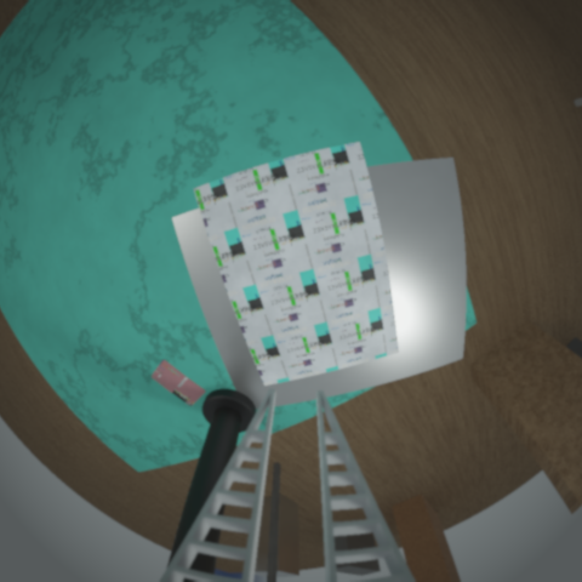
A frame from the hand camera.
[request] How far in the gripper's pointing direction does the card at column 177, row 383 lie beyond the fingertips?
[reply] 22.6cm
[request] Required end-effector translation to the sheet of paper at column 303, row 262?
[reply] Right: 0.5cm / up: 1.4cm / forward: 22.6cm
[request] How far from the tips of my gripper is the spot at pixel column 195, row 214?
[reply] 26.8cm
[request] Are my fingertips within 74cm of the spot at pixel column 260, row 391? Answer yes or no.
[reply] Yes
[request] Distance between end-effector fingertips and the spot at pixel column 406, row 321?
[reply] 28.7cm
